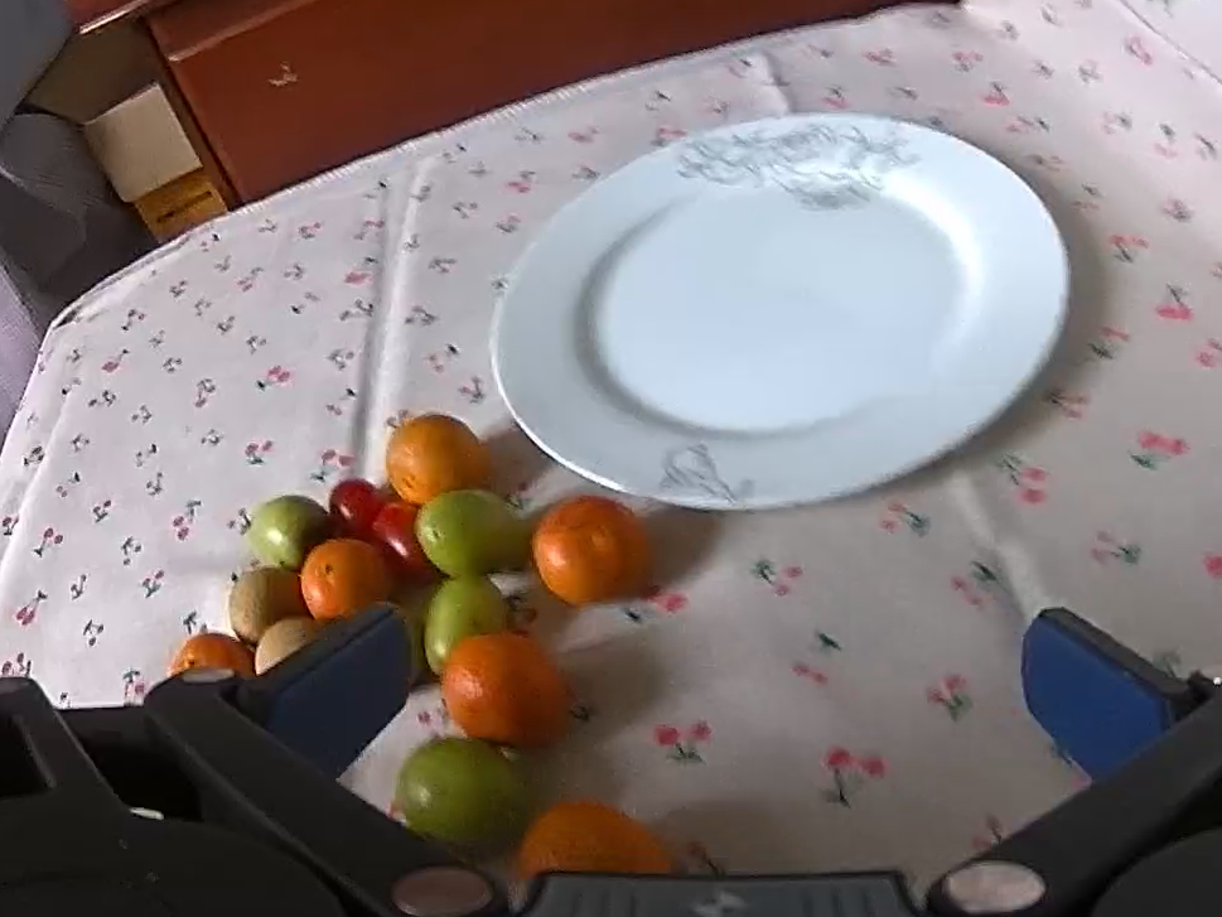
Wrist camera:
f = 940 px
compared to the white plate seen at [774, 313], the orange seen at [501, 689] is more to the left in this shot.
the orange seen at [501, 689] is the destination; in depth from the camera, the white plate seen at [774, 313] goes closer
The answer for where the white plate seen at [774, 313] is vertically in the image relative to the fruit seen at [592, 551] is up.
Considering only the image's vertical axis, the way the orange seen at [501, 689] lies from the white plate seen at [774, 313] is down.
